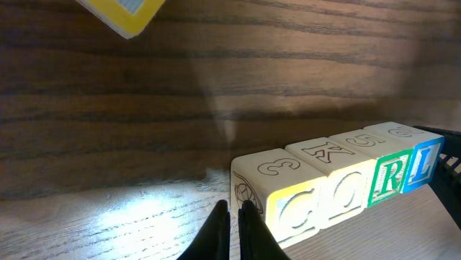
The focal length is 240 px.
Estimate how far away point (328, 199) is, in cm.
9.9
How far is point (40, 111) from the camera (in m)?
0.072
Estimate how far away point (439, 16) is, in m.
0.144
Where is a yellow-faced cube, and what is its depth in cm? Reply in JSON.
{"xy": [274, 180], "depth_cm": 9.1}
